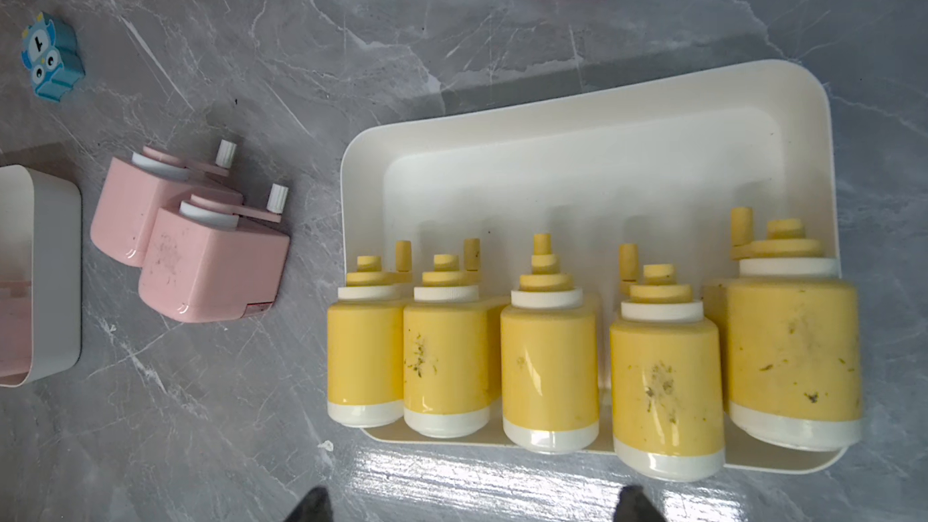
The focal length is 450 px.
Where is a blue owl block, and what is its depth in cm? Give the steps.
Pixel: (49, 42)
Endpoints: (23, 64), (76, 50)
Size in pixels = sqrt((76 - 23)^2 + (64 - 50)^2) = 55 px
Physical size: about 5.6 cm
Depth = focal length * physical size / size in pixels = 450 * 5.6 / 55 = 45.8 cm
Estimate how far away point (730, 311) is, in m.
0.196
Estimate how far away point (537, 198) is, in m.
0.294
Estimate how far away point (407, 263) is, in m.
0.304
